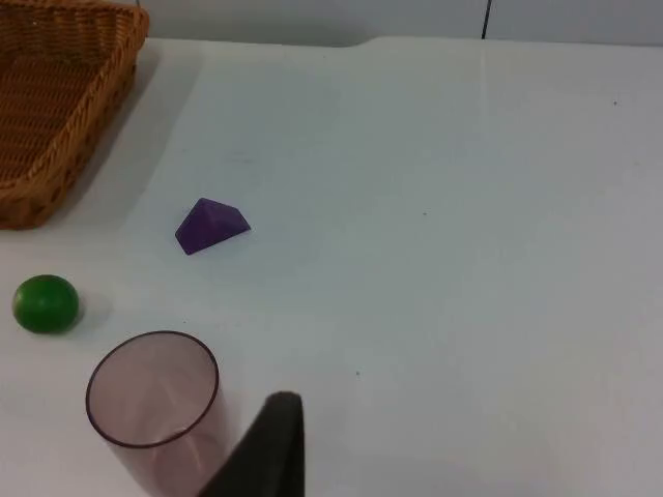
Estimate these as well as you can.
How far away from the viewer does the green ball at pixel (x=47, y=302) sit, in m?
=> About 0.447 m.
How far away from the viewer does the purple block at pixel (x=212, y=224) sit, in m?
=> About 0.512 m.
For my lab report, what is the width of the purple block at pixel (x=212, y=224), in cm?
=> Approximately 3.9 cm.
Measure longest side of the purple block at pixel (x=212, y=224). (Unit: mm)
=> I'd guess 57 mm.
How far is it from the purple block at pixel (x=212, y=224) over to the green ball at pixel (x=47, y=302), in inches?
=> It's about 5.4 in.
